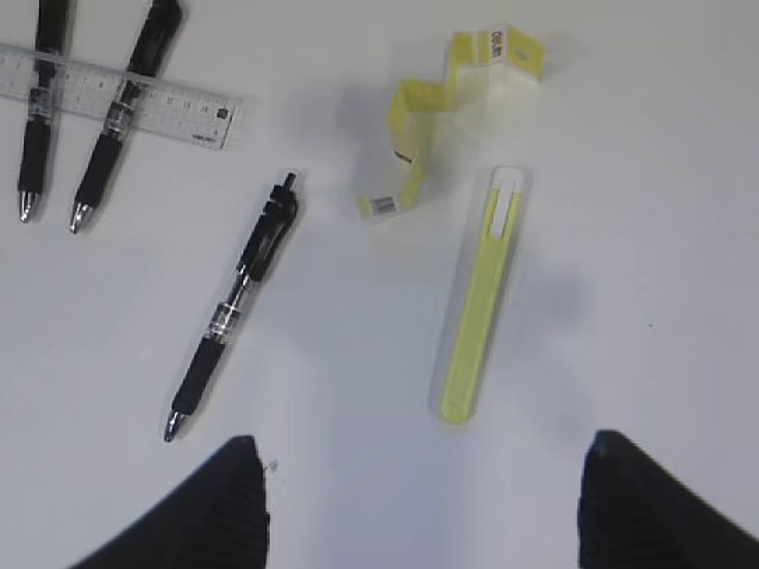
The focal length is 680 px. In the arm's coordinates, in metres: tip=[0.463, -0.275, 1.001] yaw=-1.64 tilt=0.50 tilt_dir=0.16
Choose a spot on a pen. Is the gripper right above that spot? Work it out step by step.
Pen: pixel (280, 213)
Going straight down, the gripper lands at: (462, 385)
Gap right in the image ≈ -0.092 m
Gap up in the image ≈ 0.086 m
Image right, in the arm's axes = (cos(yaw), sin(yaw)) = (cos(-1.64), sin(-1.64)) = (-0.069, -0.998)
Image up, in the arm's axes = (-sin(yaw), cos(yaw)) = (0.998, -0.069)
Move = gap right · image right + gap up · image up = -0.092 · (-0.069, -0.998) + 0.086 · (0.998, -0.069) = (0.092, 0.086) m
Goal = tip + move = (0.463, -0.275) + (0.092, 0.086) = (0.555, -0.189) m
Length of the move = √(0.092² + 0.086²) = 0.126 m
Lined up (within 0.02 m)? 0.126 ≥ 0.02, so no
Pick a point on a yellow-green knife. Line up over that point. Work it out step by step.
Yellow-green knife: pixel (503, 199)
Going straight down, the gripper lands at: (462, 385)
Gap right in the image ≈ 0.020 m
Gap up in the image ≈ 0.090 m
Image right, in the arm's axes = (cos(yaw), sin(yaw)) = (cos(-1.64), sin(-1.64)) = (-0.069, -0.998)
Image up, in the arm's axes = (-sin(yaw), cos(yaw)) = (0.998, -0.069)
Move = gap right · image right + gap up · image up = 0.020 · (-0.069, -0.998) + 0.090 · (0.998, -0.069) = (0.088, -0.026) m
Goal = tip + move = (0.463, -0.275) + (0.088, -0.026) = (0.551, -0.301) m
Length of the move = √(0.088² + (-0.026)²) = 0.092 m
Lined up already (within 0.02 m)? 0.092 ≥ 0.02, so no
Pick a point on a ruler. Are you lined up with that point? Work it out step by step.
Ruler: pixel (181, 112)
Going straight down, the gripper lands at: (462, 385)
Gap right in the image ≈ -0.147 m
Gap up in the image ≈ 0.141 m
Image right, in the arm's axes = (cos(yaw), sin(yaw)) = (cos(-1.64), sin(-1.64)) = (-0.069, -0.998)
Image up, in the arm's axes = (-sin(yaw), cos(yaw)) = (0.998, -0.069)
Move = gap right · image right + gap up · image up = -0.147 · (-0.069, -0.998) + 0.141 · (0.998, -0.069) = (0.151, 0.137) m
Goal = tip + move = (0.463, -0.275) + (0.151, 0.137) = (0.614, -0.138) m
Length of the move = √(0.151² + 0.137²) = 0.204 m
Lined up (within 0.02 m)? 0.204 ≥ 0.02, so no
